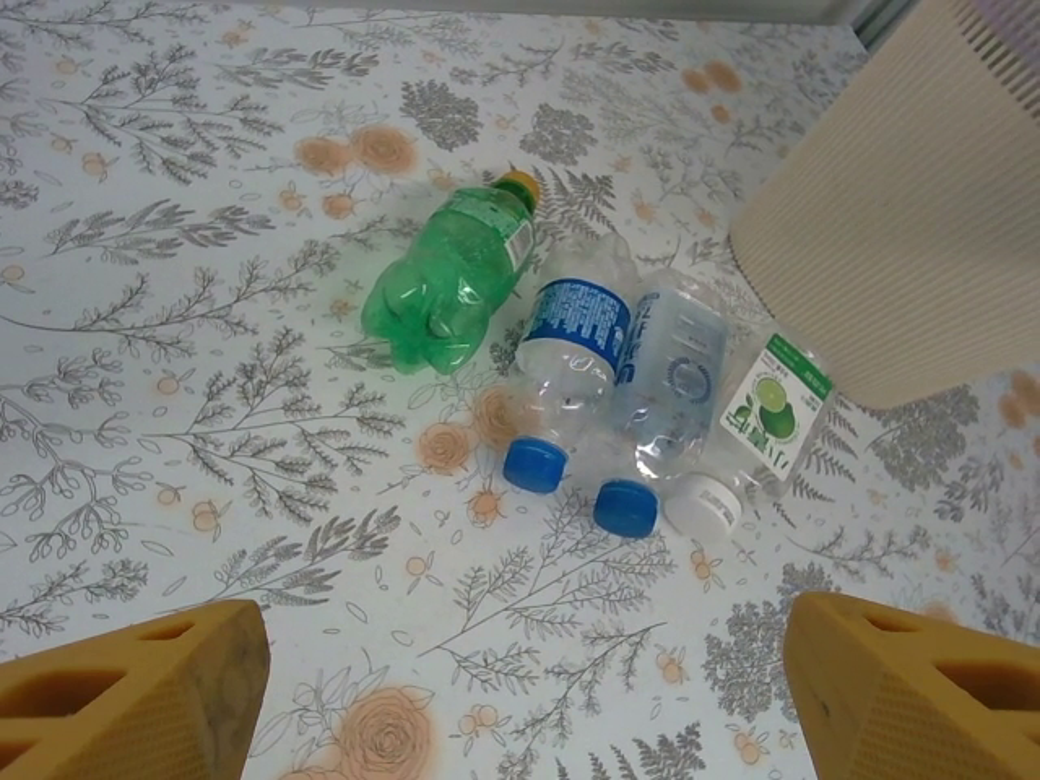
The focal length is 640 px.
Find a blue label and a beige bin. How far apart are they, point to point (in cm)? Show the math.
Blue label: pixel (580, 317), depth ≈ 34.5 cm
Beige bin: pixel (902, 244), depth ≈ 39.1 cm
Difference in the image plane ≈ 21.0 cm
Depth difference = 39.1 - 34.5 = 4.6 cm
Distance = √(difference in the image plane² + depth difference²) = √(21.0² + 4.6²) = 21.5 cm
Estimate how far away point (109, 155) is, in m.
0.34
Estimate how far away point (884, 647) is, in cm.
7.2
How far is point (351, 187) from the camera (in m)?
0.39
